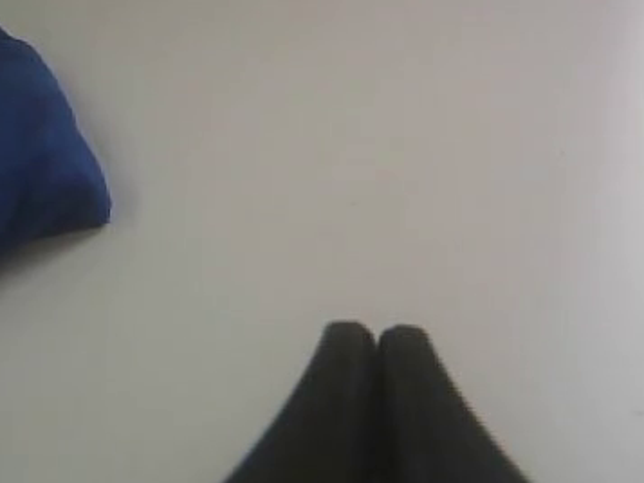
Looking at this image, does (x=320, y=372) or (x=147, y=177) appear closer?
(x=320, y=372)

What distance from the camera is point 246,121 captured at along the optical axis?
0.448m

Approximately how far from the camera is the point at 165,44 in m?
0.508

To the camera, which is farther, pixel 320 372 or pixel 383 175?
pixel 383 175

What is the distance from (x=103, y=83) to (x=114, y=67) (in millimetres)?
17

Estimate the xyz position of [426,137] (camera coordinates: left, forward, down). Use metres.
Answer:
(-0.052, 0.435, -0.051)

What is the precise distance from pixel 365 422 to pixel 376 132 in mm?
352

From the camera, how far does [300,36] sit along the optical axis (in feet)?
1.685

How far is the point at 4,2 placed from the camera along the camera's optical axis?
1.801 feet

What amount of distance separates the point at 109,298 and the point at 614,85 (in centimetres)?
28.6

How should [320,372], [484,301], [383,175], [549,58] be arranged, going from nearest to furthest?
[320,372], [484,301], [383,175], [549,58]

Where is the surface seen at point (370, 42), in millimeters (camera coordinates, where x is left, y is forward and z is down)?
(-28, 509, -116)

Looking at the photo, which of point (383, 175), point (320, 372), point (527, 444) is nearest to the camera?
point (320, 372)

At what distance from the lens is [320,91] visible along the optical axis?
469 millimetres

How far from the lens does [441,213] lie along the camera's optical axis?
391mm

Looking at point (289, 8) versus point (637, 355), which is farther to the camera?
point (289, 8)

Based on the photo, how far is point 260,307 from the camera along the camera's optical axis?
350 mm

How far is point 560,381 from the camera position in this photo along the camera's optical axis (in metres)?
0.320

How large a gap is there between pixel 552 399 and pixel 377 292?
0.260 ft

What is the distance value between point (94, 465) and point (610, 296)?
0.654 feet

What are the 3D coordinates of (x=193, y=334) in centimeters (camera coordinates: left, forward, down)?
(4.8, 34.1, 3.4)

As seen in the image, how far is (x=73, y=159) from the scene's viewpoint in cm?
38.0

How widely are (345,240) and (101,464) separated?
0.434 ft
